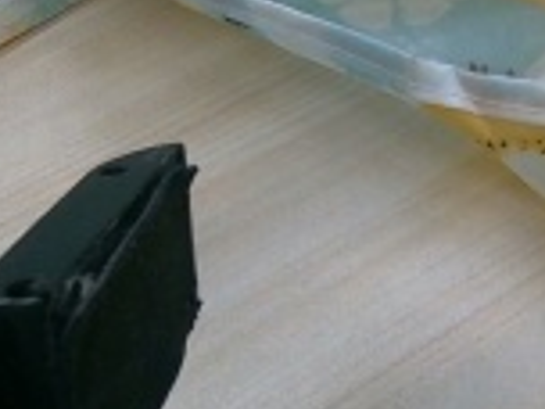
How far is the point at (5, 191) from where the picture was taken? (Unit: centimetres) about 18 centimeters
the camera and the point at (374, 231) more than 37 centimeters apart? Reply YES or NO. NO
please estimate depth for the point at (467, 77)
(Unit: centimetres) about 14 centimeters
Less than 50 centimeters between the lens and the point at (37, 48)? Reply YES or NO. YES
Quick one: depth of the point at (130, 80)? (Unit: centimetres) about 19 centimeters
The point at (80, 174) and the point at (467, 77): distance? (Unit: centimetres) about 9 centimeters
From the camera, how far is the point at (91, 55)? (Unit: centimetres) about 19 centimeters
What is the distance between the camera and the point at (80, 174)? (Unit: centimetres) about 18 centimeters
